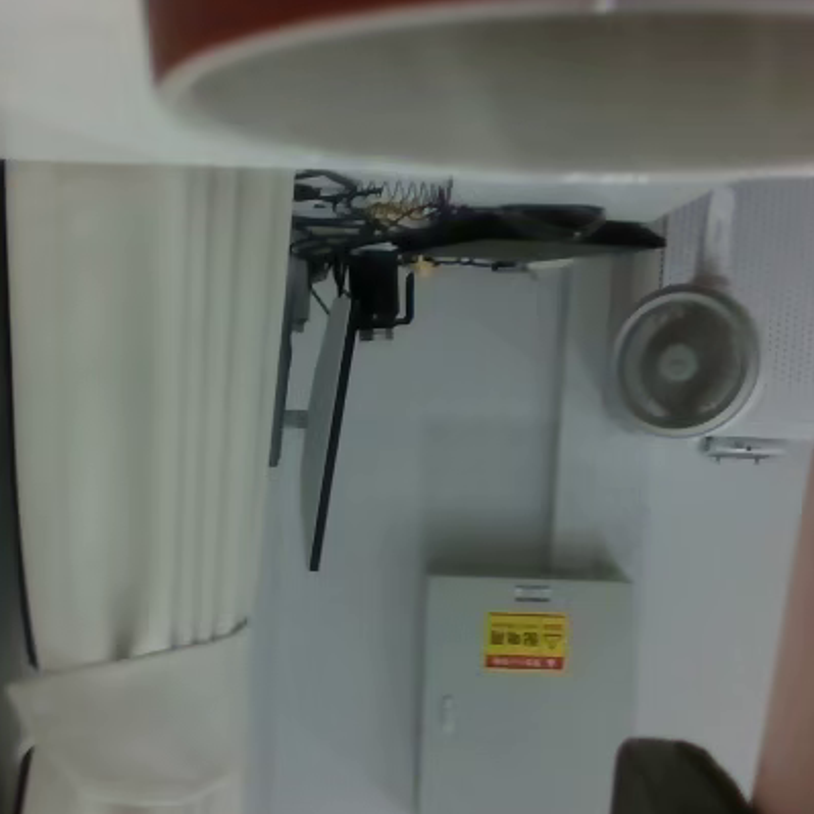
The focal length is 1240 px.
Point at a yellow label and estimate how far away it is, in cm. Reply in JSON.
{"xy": [525, 639], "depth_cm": 431.5}
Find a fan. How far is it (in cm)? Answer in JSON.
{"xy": [682, 364], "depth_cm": 281.2}
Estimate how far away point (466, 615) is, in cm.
434.7
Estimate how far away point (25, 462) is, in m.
0.921
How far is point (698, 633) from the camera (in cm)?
412.3
